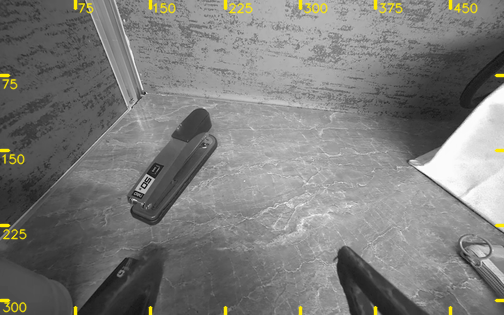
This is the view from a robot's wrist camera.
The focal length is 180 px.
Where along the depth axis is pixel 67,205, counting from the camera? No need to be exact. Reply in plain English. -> In this image, the depth of pixel 67,205 is roughly 21 cm.
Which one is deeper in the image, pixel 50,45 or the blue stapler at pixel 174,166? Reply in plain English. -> Looking at the blue stapler at pixel 174,166 and pixel 50,45, the one further back is pixel 50,45.
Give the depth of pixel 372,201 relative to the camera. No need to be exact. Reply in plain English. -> The camera is separated from pixel 372,201 by 25 cm.
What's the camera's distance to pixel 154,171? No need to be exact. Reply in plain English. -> From the viewpoint of this photo, pixel 154,171 is 20 cm away.
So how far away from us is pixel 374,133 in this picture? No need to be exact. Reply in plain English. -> Pixel 374,133 appears at a camera distance of 37 cm.
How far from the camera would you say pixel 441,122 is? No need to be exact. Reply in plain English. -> Relative to the camera, pixel 441,122 sits at a depth of 43 cm.
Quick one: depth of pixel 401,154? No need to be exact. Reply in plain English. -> The estimated depth of pixel 401,154 from the camera is 33 cm.
